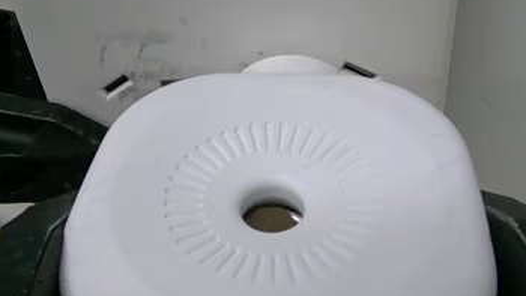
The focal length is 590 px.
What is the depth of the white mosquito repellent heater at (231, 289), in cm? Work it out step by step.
Actual span: about 5.2 cm
Opposite edges: (62, 289), (495, 289)
Span in the image = 495 - 62 = 433 px
Distance from the camera = focal length * actual span / span in the image = 590 * 5.2 / 433 = 7.1 cm
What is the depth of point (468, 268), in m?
0.07
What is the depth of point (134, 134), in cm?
9.1
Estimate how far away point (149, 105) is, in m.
0.10
